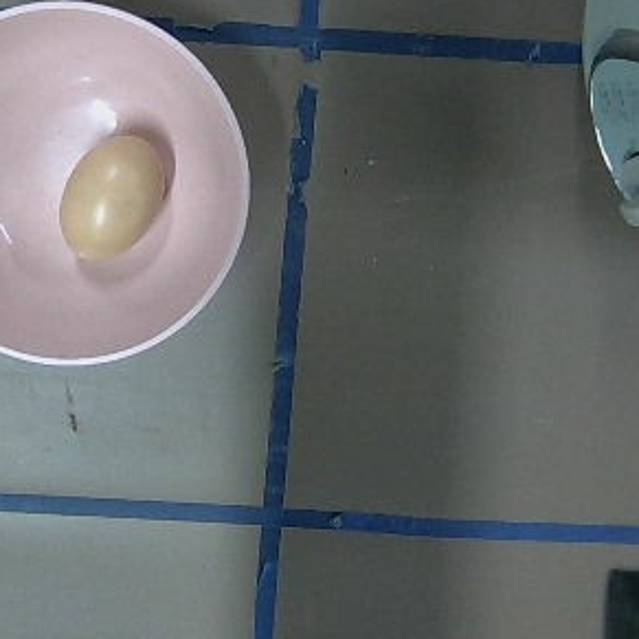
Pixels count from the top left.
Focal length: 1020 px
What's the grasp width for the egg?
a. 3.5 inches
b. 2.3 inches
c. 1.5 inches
b. 2.3 inches
